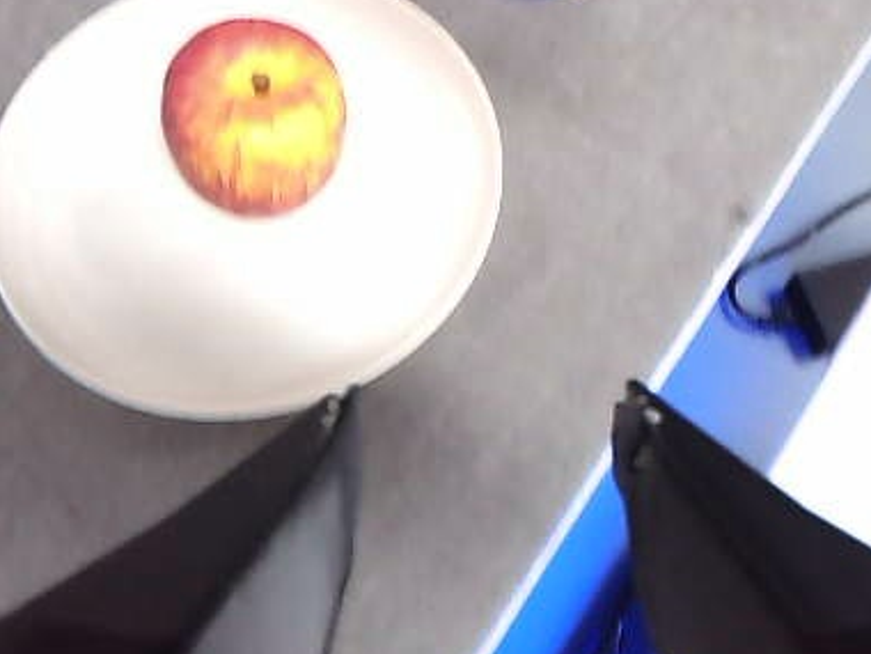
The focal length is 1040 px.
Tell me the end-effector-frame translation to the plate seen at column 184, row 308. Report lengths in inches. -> 4.7 inches left, 4.2 inches down and 10.2 inches forward
